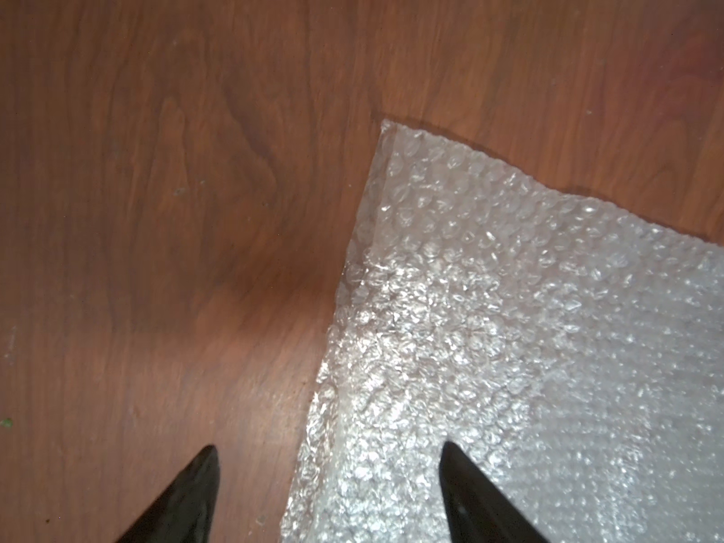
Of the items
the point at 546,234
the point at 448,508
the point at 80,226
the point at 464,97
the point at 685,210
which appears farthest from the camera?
the point at 685,210

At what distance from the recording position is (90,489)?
0.120 meters

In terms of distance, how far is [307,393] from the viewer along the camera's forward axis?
141 mm

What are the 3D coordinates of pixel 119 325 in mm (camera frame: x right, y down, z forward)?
(-100, 21, 116)

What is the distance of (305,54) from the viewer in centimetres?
12.2

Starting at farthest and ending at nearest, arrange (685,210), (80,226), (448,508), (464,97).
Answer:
(685,210) > (464,97) > (80,226) > (448,508)

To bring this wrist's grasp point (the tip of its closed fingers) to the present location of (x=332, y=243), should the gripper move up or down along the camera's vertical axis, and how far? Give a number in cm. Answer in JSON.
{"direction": "up", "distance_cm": 6.4}

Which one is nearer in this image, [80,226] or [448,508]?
[448,508]

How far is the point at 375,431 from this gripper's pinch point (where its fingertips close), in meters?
0.066

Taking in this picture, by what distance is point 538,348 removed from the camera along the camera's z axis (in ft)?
0.566

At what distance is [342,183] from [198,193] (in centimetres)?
6.0

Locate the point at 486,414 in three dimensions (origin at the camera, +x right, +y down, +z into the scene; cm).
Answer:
(6.7, 7.3, 17.1)

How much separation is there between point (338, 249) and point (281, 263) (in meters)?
0.026

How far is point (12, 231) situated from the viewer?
4.00 inches

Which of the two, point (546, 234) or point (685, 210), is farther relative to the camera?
point (685, 210)

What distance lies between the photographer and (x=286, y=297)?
13.3 cm

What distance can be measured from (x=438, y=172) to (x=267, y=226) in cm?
8.1

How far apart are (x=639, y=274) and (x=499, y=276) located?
8.9cm

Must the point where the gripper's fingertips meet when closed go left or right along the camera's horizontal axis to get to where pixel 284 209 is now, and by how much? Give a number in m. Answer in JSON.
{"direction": "left", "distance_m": 0.025}

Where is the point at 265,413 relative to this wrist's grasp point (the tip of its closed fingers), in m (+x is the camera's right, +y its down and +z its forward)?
(-0.036, 0.010, 0.043)

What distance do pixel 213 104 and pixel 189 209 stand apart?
0.040 metres

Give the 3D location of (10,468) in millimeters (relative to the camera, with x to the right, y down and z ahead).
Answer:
(-145, 76, 110)

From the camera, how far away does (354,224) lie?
0.449ft

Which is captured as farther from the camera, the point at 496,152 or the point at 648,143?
the point at 648,143

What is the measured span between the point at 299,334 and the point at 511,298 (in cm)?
10.9

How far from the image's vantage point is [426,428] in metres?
0.161

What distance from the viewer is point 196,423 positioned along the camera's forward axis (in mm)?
129
